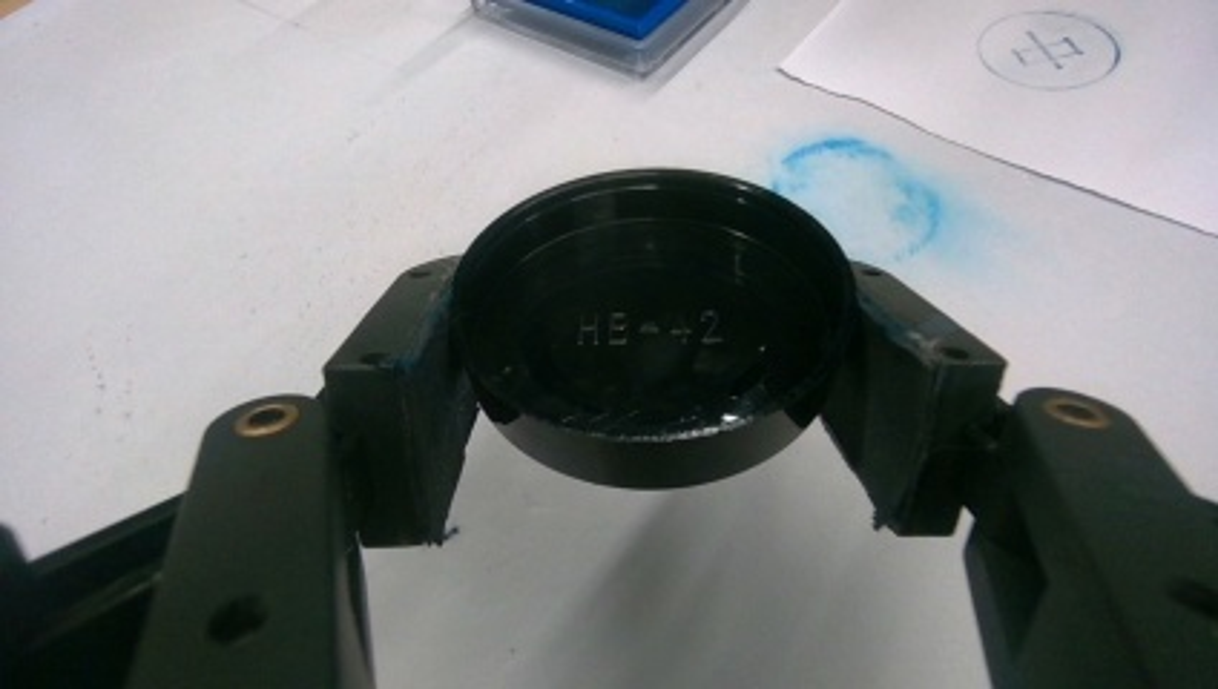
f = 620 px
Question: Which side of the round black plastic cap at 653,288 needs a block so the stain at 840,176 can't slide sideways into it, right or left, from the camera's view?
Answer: right

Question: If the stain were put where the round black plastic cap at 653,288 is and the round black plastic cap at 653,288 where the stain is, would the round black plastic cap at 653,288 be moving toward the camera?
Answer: no

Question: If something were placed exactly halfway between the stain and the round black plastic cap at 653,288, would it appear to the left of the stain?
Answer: yes

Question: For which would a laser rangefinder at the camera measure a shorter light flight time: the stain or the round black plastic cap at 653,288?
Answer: the round black plastic cap

